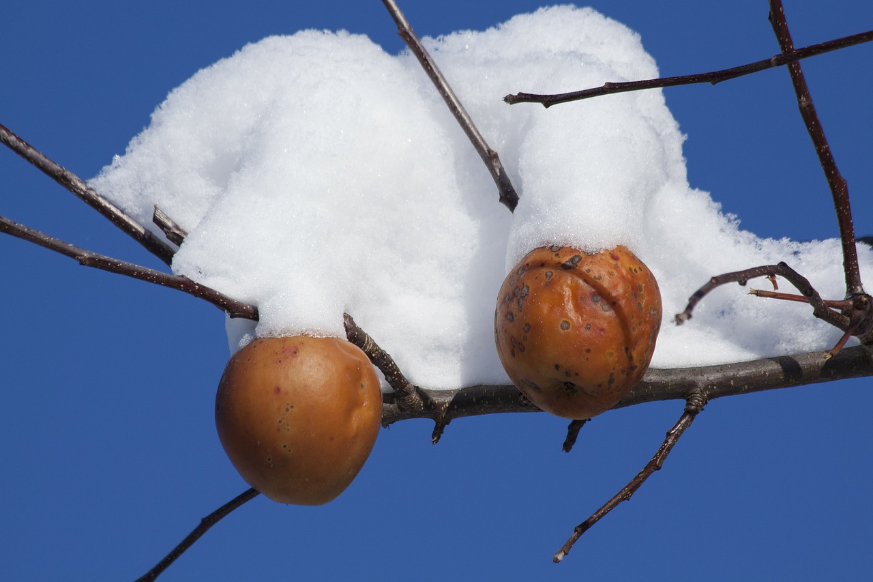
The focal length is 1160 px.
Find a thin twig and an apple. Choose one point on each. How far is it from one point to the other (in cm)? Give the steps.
Thin twig: pixel (642, 475), depth: about 41.8 cm
Apple: pixel (576, 327), depth: about 39.6 cm
Offset across the image: about 6.0 cm
Depth offset = 41.8 - 39.6 = 2.2 cm
Distance = sqrt(offset across the image^2 + depth offset^2) = sqrt(6.0^2 + 2.2^2) = 6.4 cm
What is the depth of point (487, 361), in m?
0.466
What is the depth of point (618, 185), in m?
0.438
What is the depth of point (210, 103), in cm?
47.7
